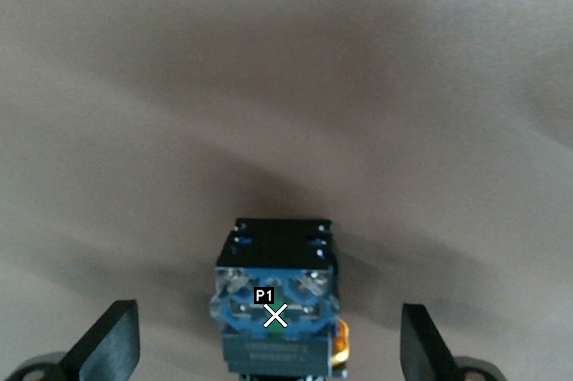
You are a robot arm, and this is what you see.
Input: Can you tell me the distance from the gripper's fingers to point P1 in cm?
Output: 3.7 cm, roughly.
